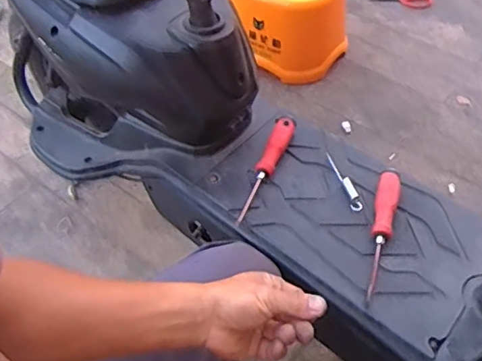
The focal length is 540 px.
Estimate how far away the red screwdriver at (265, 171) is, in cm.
80.7
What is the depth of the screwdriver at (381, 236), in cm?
73.7
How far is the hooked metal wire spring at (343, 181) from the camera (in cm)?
80.6
